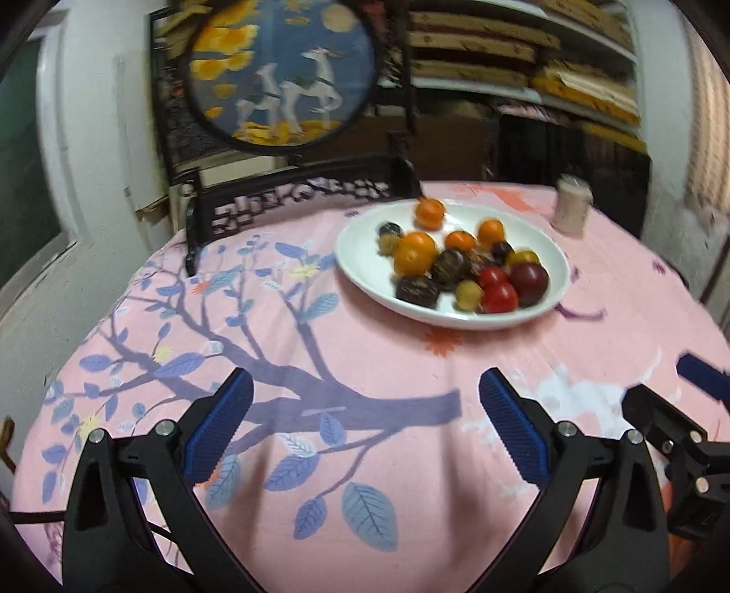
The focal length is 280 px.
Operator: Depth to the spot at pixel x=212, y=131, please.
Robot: 30.5 centimeters.
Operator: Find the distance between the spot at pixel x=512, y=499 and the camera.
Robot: 11.0 centimeters.
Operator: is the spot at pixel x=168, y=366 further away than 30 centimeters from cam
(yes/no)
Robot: No.
